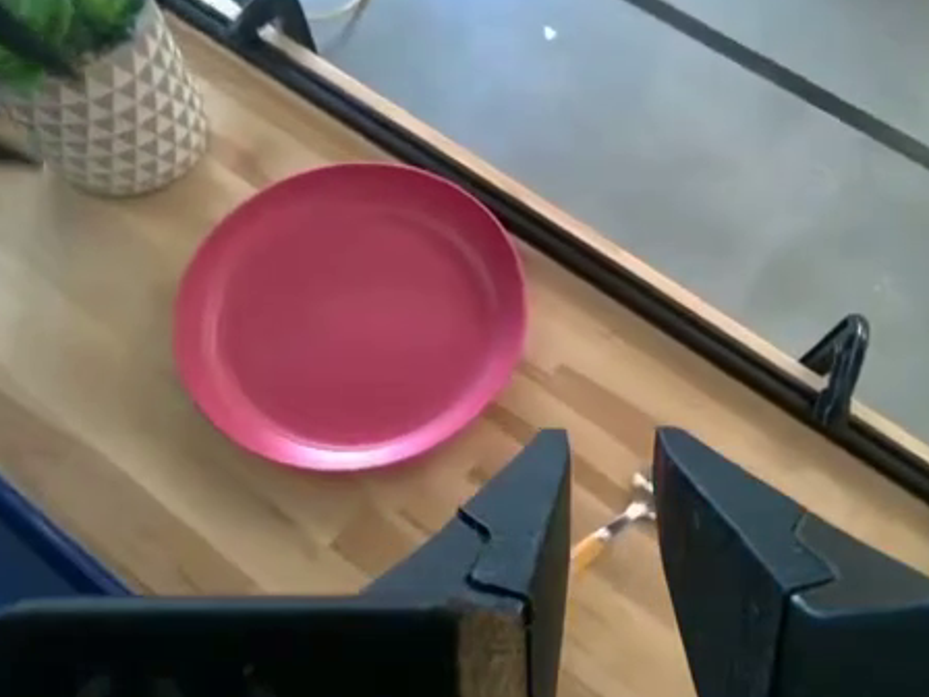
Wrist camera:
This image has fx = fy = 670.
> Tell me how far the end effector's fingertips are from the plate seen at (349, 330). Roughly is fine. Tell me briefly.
The gap from the gripper tips to the plate seen at (349, 330) is around 0.44 m.
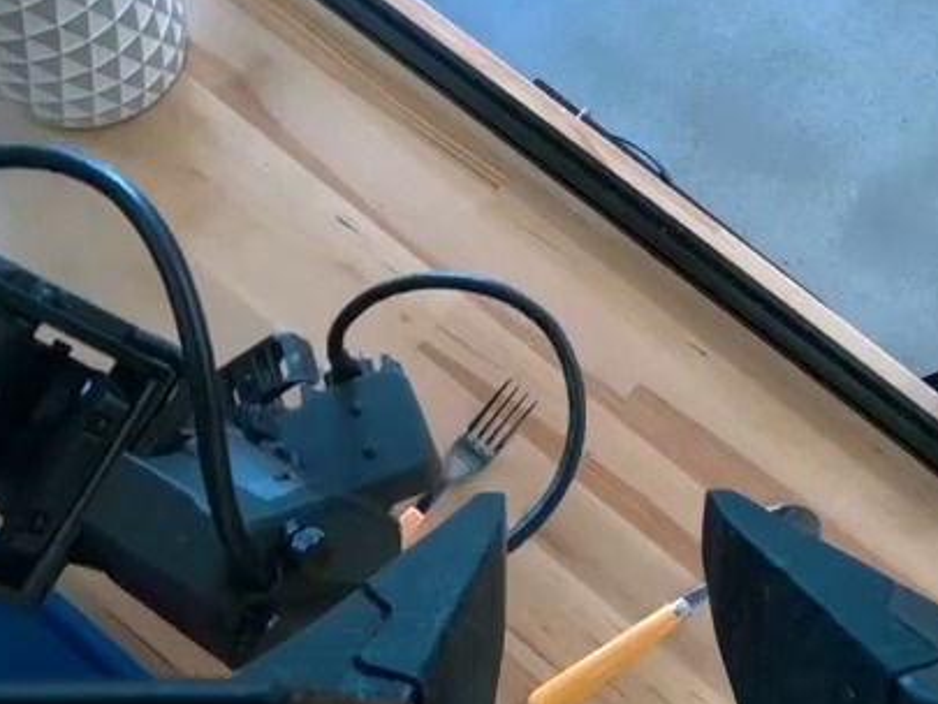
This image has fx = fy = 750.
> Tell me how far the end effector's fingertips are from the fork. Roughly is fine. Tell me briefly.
The gap from the gripper tips to the fork is around 0.34 m.
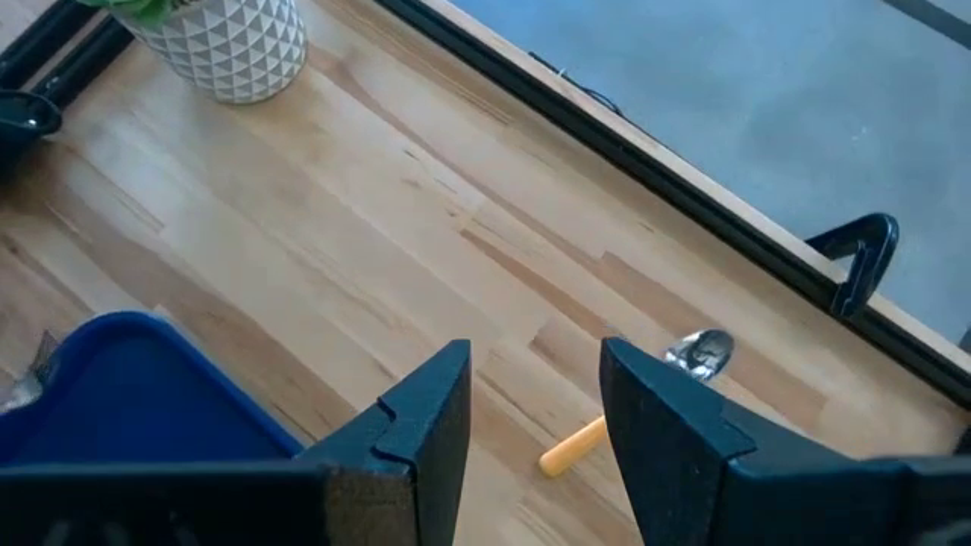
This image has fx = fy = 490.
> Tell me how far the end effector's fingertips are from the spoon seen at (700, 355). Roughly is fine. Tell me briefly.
The gap from the gripper tips to the spoon seen at (700, 355) is around 0.35 m.
